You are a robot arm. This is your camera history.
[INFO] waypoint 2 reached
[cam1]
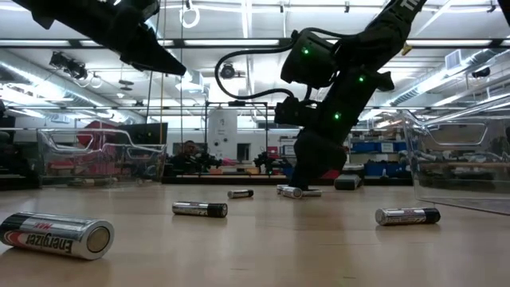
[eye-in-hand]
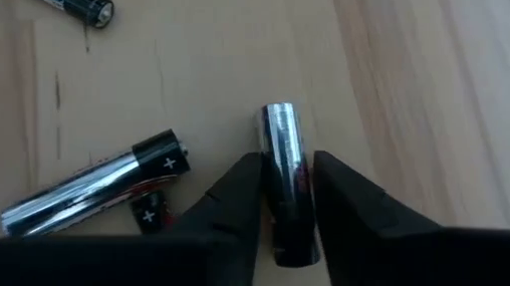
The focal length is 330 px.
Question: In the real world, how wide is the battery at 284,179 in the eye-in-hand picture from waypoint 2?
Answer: around 1.1 centimeters

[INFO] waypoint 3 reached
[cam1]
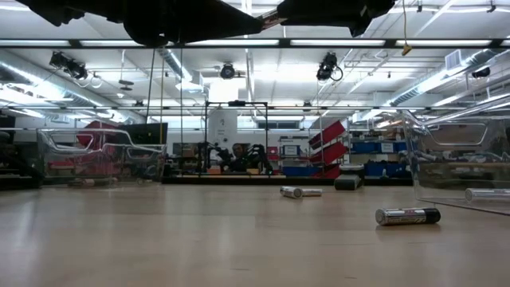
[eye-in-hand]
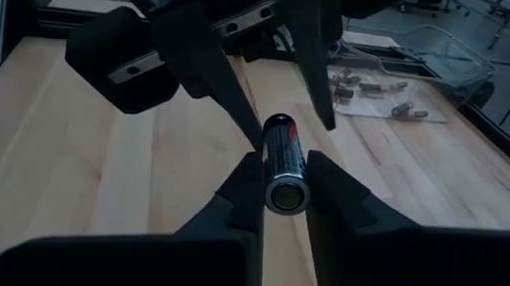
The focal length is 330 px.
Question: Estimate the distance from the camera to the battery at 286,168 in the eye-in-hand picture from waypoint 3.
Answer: around 9.2 centimeters

